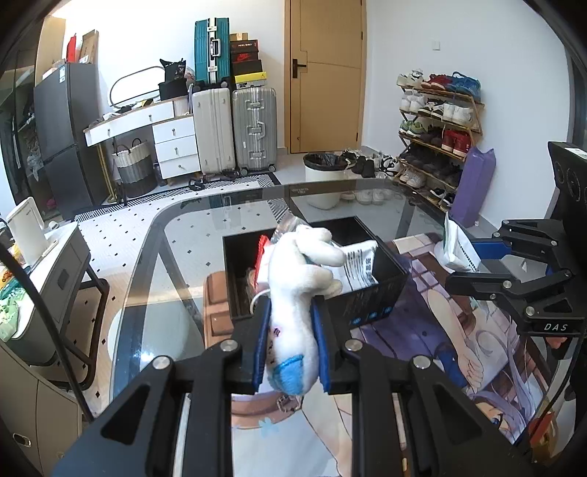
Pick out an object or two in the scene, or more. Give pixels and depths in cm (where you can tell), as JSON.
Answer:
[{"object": "box", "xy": [378, 297], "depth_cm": 21.1}, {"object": "glass table", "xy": [176, 264]}, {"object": "printed mat", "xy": [422, 330], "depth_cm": 23.0}, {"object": "white plush toy", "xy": [297, 294], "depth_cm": 10.5}]

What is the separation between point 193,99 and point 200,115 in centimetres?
14.1

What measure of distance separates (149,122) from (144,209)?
685 millimetres

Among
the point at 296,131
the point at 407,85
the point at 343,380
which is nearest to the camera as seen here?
the point at 343,380

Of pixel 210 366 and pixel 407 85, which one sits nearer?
pixel 210 366

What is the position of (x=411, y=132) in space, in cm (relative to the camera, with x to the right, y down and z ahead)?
(92.5, -86.8, 142.4)

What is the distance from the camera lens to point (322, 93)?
2003mm

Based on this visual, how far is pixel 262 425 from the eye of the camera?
15.2 cm

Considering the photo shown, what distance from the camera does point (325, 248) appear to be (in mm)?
119

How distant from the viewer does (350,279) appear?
0.23 metres

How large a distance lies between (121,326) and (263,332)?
26.6 cm

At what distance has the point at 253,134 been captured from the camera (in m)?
1.62

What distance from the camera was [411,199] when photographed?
1.733 ft

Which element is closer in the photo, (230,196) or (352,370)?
(352,370)

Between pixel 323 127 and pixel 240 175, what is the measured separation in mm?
1163

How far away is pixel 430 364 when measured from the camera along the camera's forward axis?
62 millimetres

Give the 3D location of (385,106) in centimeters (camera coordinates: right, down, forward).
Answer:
(98.5, -144.7, 191.0)

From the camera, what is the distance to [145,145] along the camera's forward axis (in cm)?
148.8
